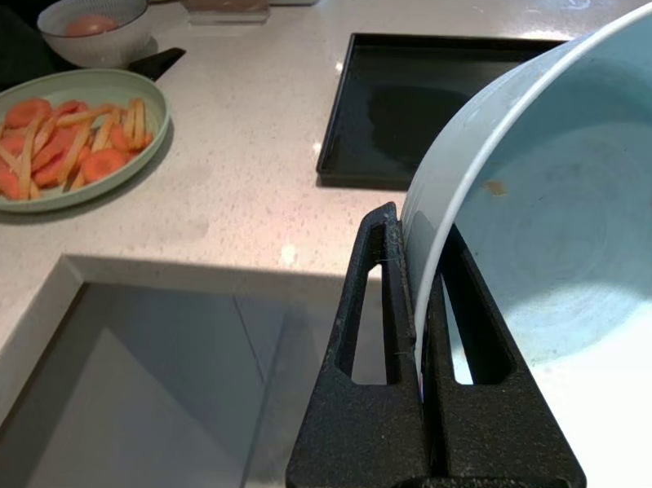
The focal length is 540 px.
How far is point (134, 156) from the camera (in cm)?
47.2
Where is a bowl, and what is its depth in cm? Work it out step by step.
Location: (108, 49)
Edges: (38, 28), (149, 28)
Apparent span = 149 - 38 = 111 px
Real span: about 11.2 cm
Depth = focal length * real span / apparent span = 540 * 11.2 / 111 = 54.5 cm
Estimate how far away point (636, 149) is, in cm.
20.2
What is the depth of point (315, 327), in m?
1.307
